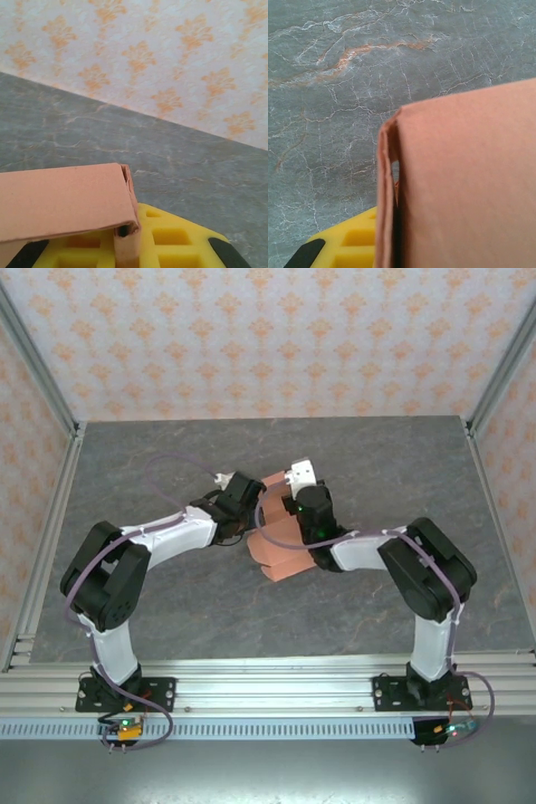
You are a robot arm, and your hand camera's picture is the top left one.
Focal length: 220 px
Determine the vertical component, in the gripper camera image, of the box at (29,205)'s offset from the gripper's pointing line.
Approximately 1.1 inches up.
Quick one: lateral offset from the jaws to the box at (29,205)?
1.1 inches left or so.
